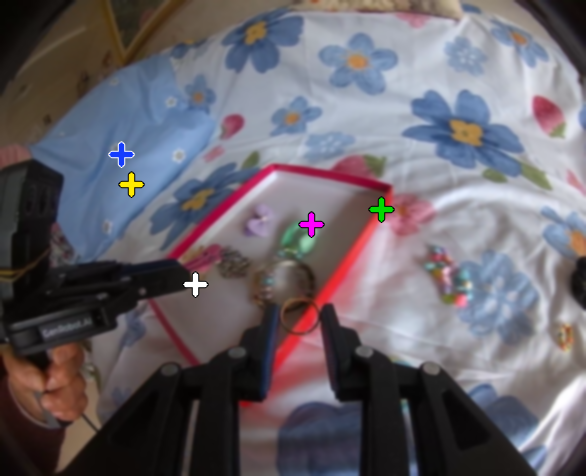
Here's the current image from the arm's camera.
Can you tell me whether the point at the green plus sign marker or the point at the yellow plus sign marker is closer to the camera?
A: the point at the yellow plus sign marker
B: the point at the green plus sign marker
B: the point at the green plus sign marker
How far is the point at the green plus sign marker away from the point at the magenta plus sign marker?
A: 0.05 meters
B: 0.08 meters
B: 0.08 meters
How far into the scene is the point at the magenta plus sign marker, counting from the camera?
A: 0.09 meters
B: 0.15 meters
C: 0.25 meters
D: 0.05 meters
C: 0.25 meters
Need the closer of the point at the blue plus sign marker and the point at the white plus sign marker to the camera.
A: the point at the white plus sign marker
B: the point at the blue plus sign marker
A: the point at the white plus sign marker
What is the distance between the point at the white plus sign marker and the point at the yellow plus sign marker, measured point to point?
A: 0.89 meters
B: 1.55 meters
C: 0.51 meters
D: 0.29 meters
C: 0.51 meters
